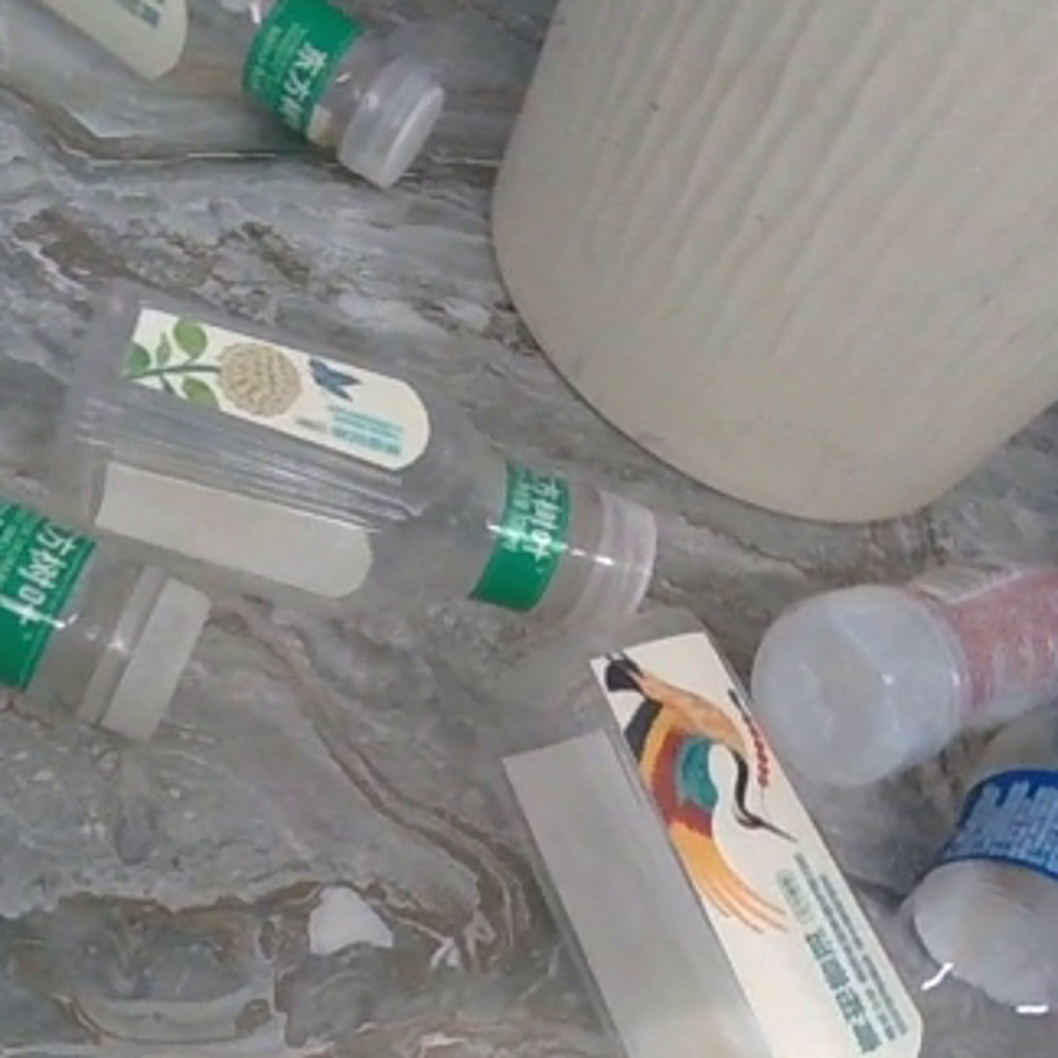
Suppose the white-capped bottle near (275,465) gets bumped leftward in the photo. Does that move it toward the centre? no
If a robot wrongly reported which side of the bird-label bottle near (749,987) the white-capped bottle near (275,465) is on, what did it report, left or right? right
